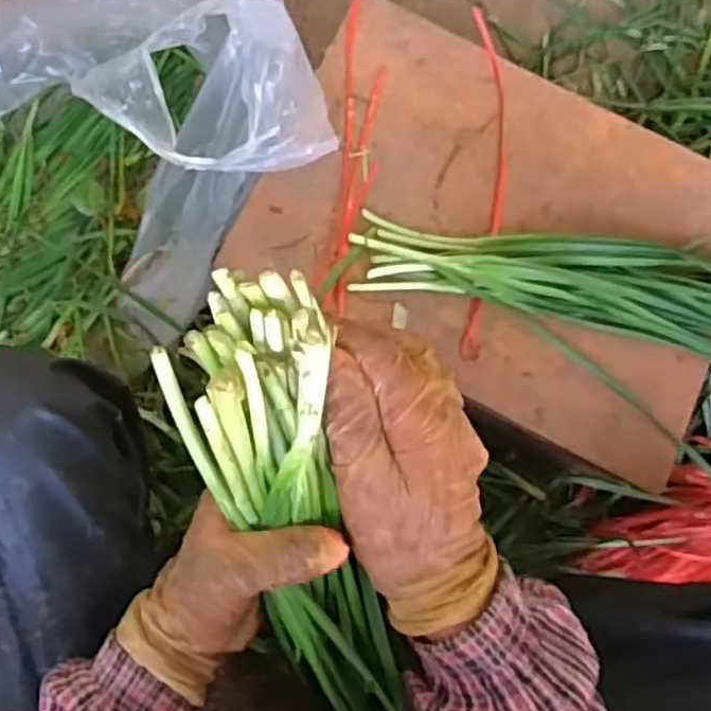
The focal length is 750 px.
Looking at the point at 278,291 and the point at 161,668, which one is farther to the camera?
the point at 161,668

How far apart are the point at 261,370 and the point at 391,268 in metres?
0.38

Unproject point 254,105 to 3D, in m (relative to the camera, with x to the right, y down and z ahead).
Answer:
(-0.093, -0.219, 0.650)

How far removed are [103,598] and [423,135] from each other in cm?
50.9

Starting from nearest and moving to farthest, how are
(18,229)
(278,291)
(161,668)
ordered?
(278,291) < (161,668) < (18,229)

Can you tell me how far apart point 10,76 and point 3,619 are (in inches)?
22.11

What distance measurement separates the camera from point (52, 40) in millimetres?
713

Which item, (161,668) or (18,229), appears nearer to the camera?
(161,668)

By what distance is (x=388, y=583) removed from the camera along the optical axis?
14.07 inches

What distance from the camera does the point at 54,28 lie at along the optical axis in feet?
2.32

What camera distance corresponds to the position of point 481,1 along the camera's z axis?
108.0 cm

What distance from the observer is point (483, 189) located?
0.74 m

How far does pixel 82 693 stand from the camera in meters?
0.36

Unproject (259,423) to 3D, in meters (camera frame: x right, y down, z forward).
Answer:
(-0.045, 0.030, 0.329)

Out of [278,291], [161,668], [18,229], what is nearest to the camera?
[278,291]

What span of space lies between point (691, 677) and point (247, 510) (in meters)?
0.37

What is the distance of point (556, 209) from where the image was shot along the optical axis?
75.3cm

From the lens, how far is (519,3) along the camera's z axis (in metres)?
1.09

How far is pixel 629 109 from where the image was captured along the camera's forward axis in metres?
1.10

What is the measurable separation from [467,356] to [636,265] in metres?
0.17

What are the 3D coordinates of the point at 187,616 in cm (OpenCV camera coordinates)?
(-8.8, 13.2, 37.3)

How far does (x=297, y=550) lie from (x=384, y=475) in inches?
2.11
